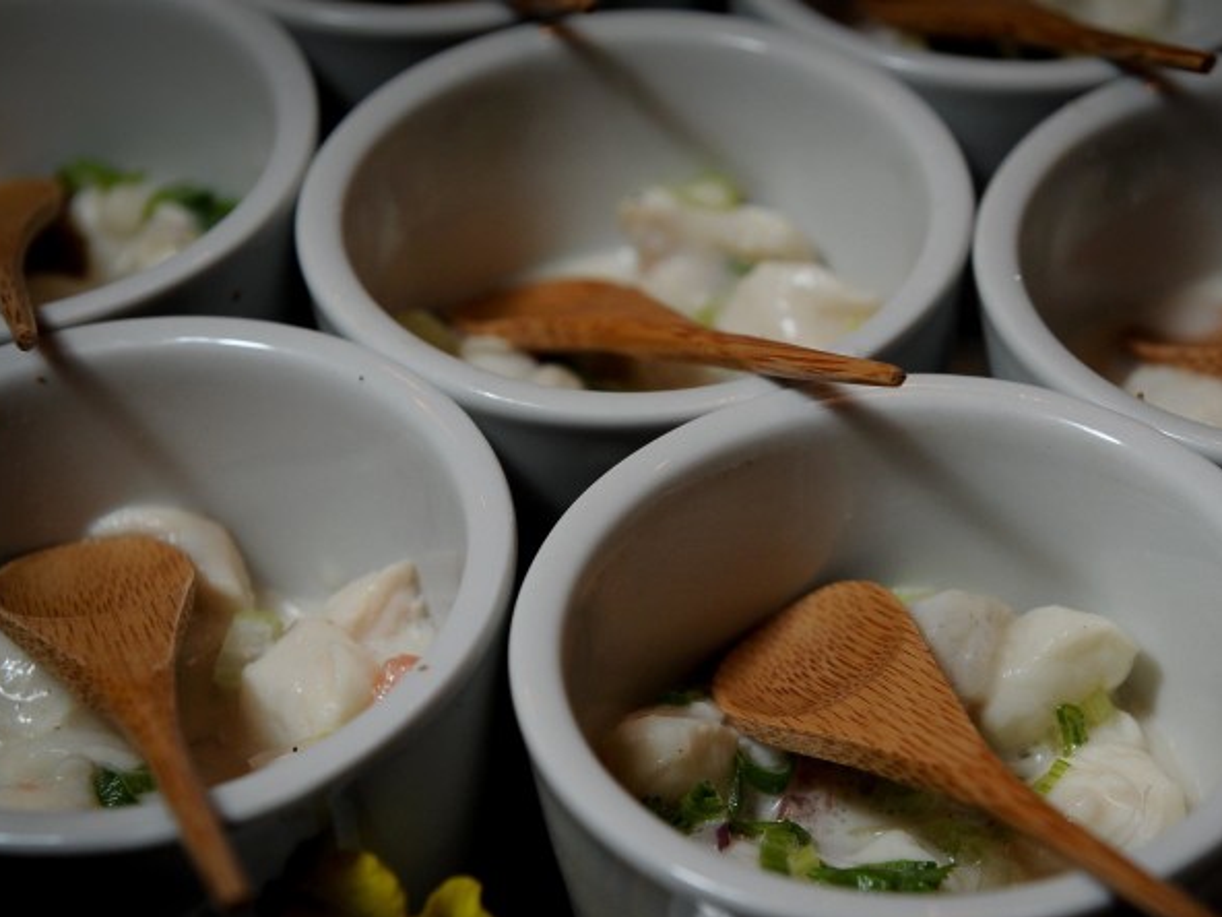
How far into the scene is the chopped green onion at (886, 876), counting from the camera? [millimetres] Answer: approximately 286 mm
